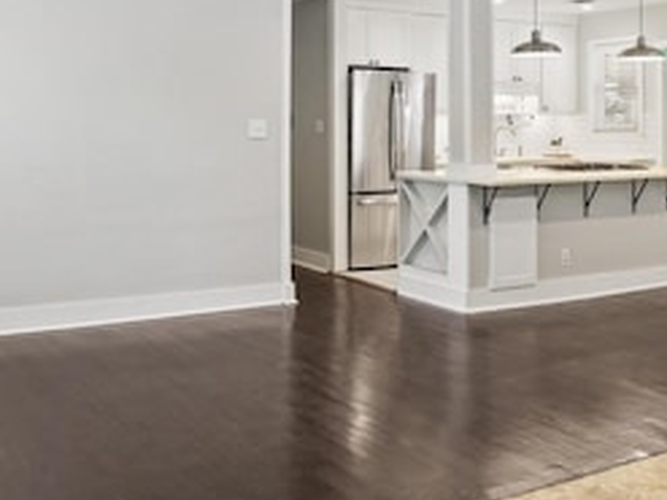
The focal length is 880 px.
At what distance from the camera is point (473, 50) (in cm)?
631

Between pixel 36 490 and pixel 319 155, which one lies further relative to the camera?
pixel 319 155

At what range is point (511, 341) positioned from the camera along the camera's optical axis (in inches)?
219

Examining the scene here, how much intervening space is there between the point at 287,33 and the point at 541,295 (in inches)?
109

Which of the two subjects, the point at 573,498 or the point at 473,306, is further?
the point at 473,306

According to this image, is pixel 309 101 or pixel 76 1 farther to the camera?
pixel 309 101

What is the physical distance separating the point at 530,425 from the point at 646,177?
381 cm

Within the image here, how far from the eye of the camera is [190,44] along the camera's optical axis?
615 centimetres

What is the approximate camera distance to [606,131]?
31.3 ft

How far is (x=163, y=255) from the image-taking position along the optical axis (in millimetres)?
6211

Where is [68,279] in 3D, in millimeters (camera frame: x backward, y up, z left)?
(-5859, -186, 1779)

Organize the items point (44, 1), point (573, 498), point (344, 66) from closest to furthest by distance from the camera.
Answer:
point (573, 498)
point (44, 1)
point (344, 66)

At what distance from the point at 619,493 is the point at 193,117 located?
403 cm

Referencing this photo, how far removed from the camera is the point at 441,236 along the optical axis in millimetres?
6787

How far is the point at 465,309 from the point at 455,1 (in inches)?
88.9

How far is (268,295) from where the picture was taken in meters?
6.68

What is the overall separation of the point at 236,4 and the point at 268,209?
155 centimetres

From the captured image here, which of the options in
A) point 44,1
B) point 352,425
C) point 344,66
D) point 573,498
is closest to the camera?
point 573,498

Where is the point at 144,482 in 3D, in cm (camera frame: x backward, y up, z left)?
(-331, -85, 70)

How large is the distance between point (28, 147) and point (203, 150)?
1.25 metres

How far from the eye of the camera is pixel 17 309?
569 cm

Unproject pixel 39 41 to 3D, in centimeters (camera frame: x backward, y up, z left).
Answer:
(-558, 137, 193)

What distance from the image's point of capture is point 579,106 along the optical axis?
9.81m
